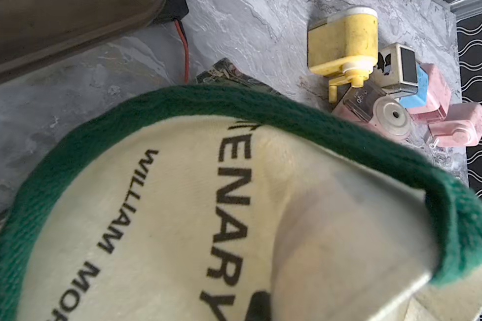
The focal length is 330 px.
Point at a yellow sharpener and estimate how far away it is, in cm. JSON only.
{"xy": [342, 37], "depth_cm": 39.5}
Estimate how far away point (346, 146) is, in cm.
9.7
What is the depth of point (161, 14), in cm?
27.8
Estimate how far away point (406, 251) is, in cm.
7.4
